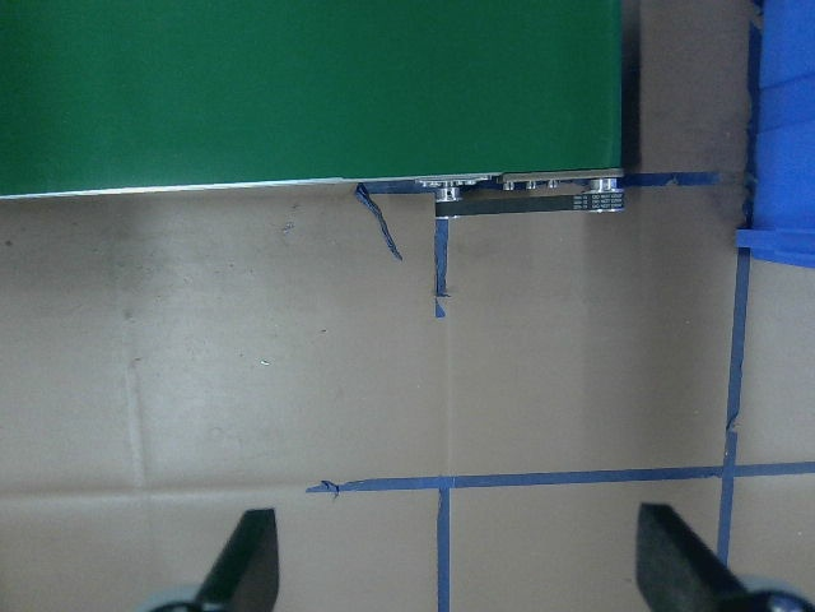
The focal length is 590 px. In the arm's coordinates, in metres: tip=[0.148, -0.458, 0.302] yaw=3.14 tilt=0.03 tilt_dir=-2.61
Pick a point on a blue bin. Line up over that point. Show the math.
Blue bin: at (782, 235)
Going straight down, the gripper lands at: (415, 342)
Error right in the picture ≈ 0.253 m
Error up in the picture ≈ 0.076 m
Picture right, in the arm's axes = (cos(yaw), sin(yaw)) = (cos(3.14), sin(3.14)) = (-1.000, 0.002)
Picture up, in the arm's axes = (-sin(yaw), cos(yaw)) = (-0.002, -1.000)
Move = error right × picture right + error up × picture up = 0.253 × (-1.000, 0.002) + 0.076 × (-0.002, -1.000) = (-0.253, -0.075) m
New position = tip + move = (0.148, -0.458) + (-0.253, -0.075) = (-0.105, -0.533) m
Distance to move = √((-0.253)² + (-0.075)²) = 0.264 m
Lined up before moving (within 0.02 m)? 0.264 ≥ 0.02, so no
